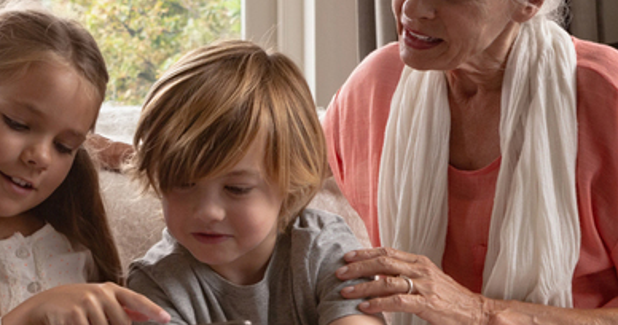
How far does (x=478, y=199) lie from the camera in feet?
5.62

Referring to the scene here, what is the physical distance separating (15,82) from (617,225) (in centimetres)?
87

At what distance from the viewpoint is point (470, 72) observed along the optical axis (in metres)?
1.75

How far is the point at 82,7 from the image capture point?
10.7 ft

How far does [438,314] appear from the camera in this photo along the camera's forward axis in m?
1.47

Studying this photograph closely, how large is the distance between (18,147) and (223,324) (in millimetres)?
416

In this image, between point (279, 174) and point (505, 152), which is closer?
point (279, 174)

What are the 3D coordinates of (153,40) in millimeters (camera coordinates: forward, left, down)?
(3379, 485, -382)

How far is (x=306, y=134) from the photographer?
1.44m

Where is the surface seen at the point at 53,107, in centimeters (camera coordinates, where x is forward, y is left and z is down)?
(133, 32, -7)

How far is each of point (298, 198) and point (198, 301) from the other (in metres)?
0.19

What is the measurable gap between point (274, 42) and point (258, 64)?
2076 millimetres

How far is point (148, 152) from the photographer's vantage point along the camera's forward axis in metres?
1.37

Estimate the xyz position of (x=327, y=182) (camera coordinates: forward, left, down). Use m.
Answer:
(1.82, -0.03, 0.03)

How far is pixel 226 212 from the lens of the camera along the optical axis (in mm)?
1346

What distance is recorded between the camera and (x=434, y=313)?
146cm

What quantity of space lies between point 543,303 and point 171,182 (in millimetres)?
568

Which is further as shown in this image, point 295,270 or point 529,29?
point 529,29

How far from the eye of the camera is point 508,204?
1624 millimetres

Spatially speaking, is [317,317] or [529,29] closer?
[317,317]

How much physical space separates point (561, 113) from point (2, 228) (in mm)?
818
